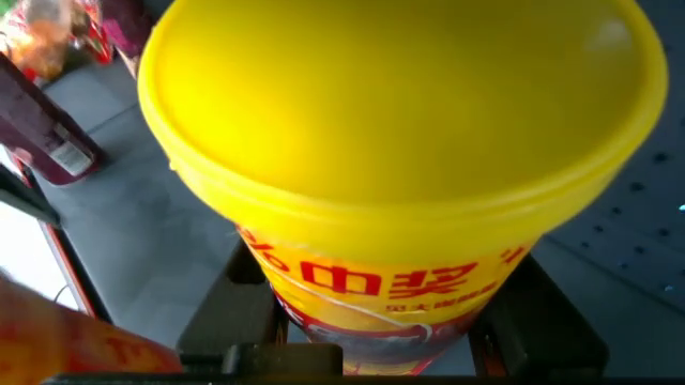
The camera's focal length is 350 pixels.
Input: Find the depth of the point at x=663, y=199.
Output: about 19.2cm
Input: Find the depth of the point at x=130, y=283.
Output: about 30.3cm
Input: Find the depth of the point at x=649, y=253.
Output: about 21.7cm
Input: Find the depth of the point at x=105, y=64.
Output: about 57.7cm
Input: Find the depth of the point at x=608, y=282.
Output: about 24.4cm
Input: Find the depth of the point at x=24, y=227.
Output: about 36.9cm
